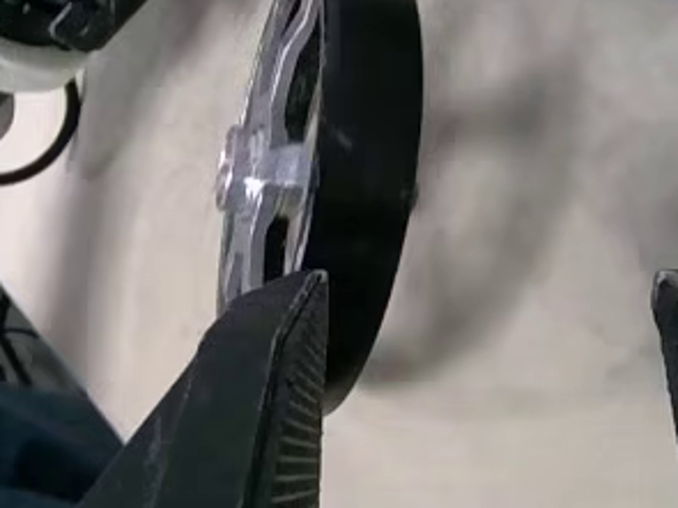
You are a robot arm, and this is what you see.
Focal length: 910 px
**Question:** The rotor @ x=325, y=162 or pixel x=479, y=283: which one is nearer the camera?
**Answer:** the rotor @ x=325, y=162

**Question:** Pixel x=398, y=433 or pixel x=139, y=139: which one is nearer the camera?
**Answer:** pixel x=398, y=433

**Question:** Pixel x=513, y=343 or pixel x=1, y=63: which one is nearer the camera?
**Answer:** pixel x=513, y=343

